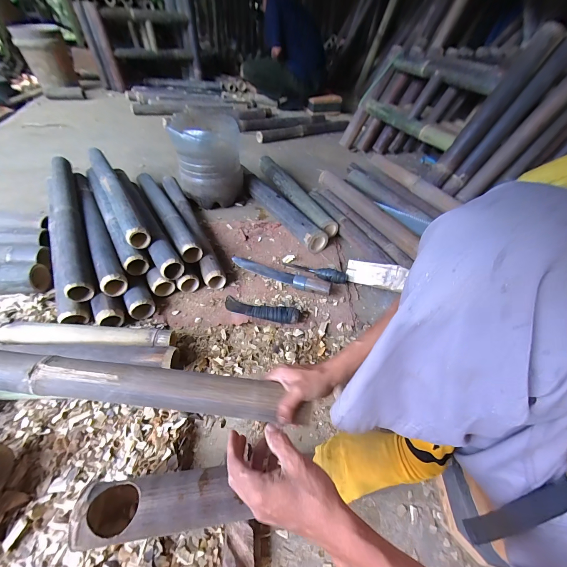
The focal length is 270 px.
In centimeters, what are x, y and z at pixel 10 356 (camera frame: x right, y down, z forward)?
(-38.1, 10.1, 37.8)

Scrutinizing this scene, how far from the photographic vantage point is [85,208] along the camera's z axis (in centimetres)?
80.3

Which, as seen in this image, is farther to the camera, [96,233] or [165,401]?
[96,233]

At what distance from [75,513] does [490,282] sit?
0.513 meters

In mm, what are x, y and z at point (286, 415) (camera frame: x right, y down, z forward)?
(4, 178, 364)

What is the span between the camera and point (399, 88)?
3.780 feet

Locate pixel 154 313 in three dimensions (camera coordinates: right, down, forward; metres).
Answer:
(-0.323, 0.075, 0.677)

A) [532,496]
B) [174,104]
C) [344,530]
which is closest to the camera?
[344,530]

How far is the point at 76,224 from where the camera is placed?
722 millimetres

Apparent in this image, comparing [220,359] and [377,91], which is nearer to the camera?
[220,359]

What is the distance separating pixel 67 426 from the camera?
0.484 m

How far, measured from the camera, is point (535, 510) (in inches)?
11.44

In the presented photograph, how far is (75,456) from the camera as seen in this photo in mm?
467

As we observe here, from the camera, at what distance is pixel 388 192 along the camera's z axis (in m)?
1.003

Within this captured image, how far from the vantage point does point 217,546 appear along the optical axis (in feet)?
1.348

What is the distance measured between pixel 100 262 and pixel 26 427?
0.352 metres

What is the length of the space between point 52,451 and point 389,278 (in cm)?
78.5

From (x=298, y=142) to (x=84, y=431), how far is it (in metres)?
1.475

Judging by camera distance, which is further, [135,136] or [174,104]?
[174,104]

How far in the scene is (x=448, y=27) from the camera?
103.3 cm

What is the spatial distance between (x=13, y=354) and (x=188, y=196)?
75.0 centimetres

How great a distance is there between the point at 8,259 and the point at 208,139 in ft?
2.107

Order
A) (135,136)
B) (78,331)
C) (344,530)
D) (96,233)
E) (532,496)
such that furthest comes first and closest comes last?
(135,136)
(96,233)
(78,331)
(532,496)
(344,530)
